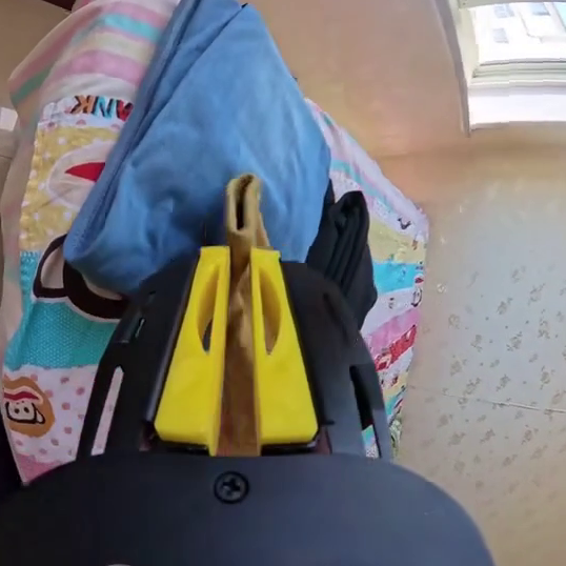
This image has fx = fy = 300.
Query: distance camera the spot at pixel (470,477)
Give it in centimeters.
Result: The depth is 135.3 centimeters.
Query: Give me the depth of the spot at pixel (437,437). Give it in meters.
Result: About 1.499 meters from the camera.
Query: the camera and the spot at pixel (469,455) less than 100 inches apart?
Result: Yes
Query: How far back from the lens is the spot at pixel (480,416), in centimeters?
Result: Maybe 136.4 centimeters.
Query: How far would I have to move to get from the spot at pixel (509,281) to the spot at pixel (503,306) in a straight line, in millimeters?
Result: Roughly 131 millimeters.
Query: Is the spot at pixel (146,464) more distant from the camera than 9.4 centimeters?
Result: No
